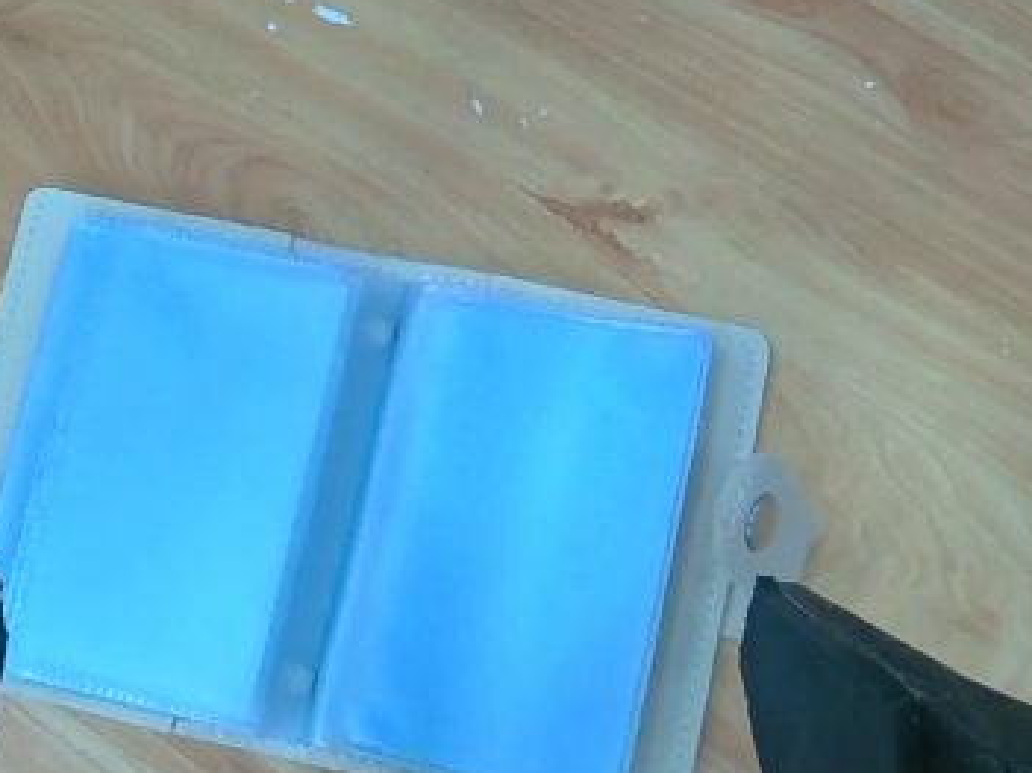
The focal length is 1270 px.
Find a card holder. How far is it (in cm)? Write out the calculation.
Pixel: (348, 480)
Opposite edges: (322, 762), (433, 268)
Size in the image = sqrt((433 - 322)^2 + (762 - 268)^2) = 506 px
Actual size ≈ 10.0 cm
Depth = focal length * actual size / size in the image = 1270 * 10.0 / 506 = 25.1 cm
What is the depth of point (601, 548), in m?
0.24
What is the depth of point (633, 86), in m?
0.27
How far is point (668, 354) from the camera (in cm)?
24.6
